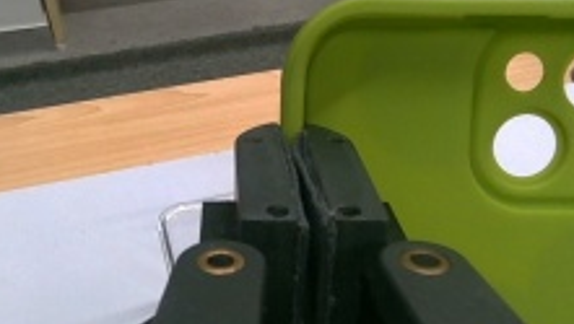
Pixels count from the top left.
**Would the spot at pixel [66, 250] be farther from the viewpoint than the spot at pixel [232, 47]?**
no

**distance the spot at pixel [11, 66] and the spot at pixel [66, 250]
Give it in feet. Leave out the unit.**
4.0

**For the spot at pixel [11, 66] and the spot at pixel [37, 221], whose distance to the camera is larger?**
spot at pixel [11, 66]

**Is the spot at pixel [40, 58] more distant from the camera than 3 feet?**
yes

**Could you estimate how far the spot at pixel [242, 55] is from the camera? Give it in feet. Leave out the unit.**
4.8

**How far apart are the spot at pixel [32, 34] and the spot at pixel [232, 47] in real space, point to point? Give it in feet. Leave out the unit.**
1.7

**distance from the spot at pixel [242, 55] to the spot at pixel [40, 58]? Give it in feet. Leave out the unit.**
1.7

